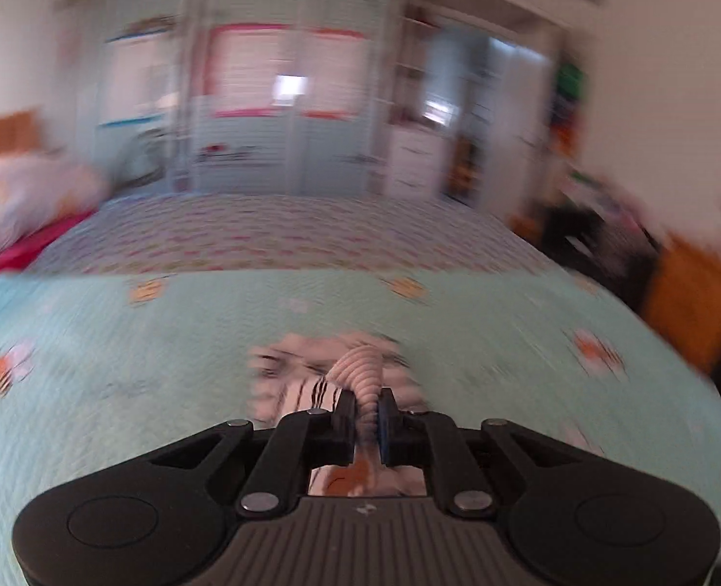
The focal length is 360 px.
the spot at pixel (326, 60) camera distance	188 centimetres.
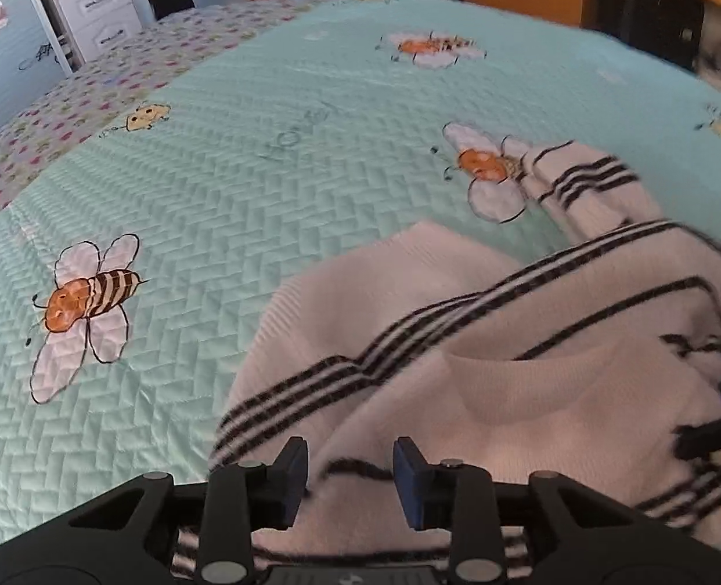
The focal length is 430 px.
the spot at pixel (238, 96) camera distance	50 centimetres.
